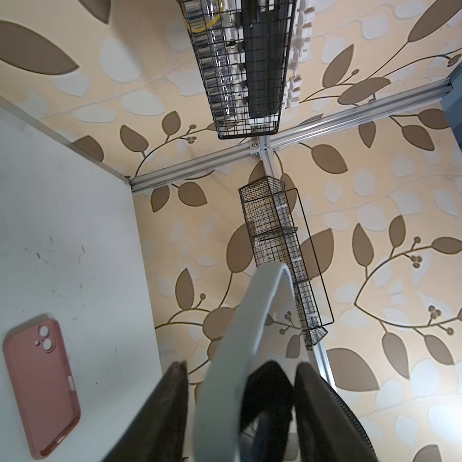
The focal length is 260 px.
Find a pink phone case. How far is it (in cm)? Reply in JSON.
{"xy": [38, 368], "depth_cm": 34.7}
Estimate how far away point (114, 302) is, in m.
0.543
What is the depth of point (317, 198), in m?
0.744
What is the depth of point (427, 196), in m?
0.711
